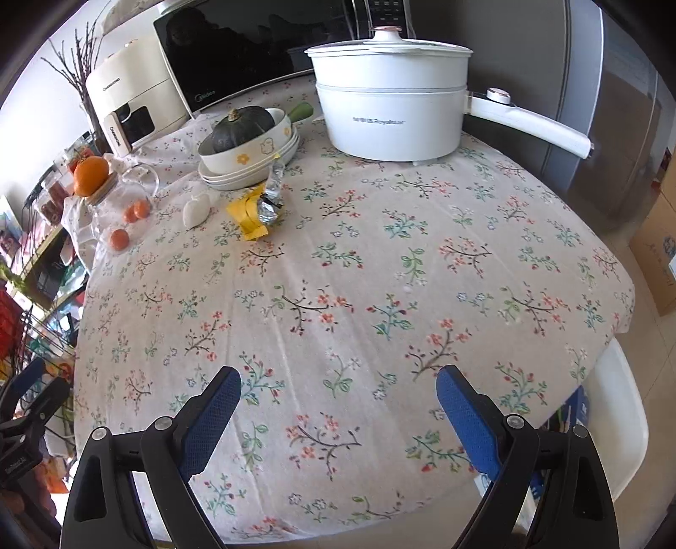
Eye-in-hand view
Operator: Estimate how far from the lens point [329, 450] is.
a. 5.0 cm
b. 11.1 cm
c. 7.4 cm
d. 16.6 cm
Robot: d
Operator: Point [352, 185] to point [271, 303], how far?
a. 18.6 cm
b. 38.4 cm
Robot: a
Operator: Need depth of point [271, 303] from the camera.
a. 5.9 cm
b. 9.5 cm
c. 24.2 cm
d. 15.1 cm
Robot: c
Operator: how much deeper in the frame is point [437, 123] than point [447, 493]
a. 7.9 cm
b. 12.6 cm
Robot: b
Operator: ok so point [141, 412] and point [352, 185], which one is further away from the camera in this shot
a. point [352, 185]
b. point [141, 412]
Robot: a
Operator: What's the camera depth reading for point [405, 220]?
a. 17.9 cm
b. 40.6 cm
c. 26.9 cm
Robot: c
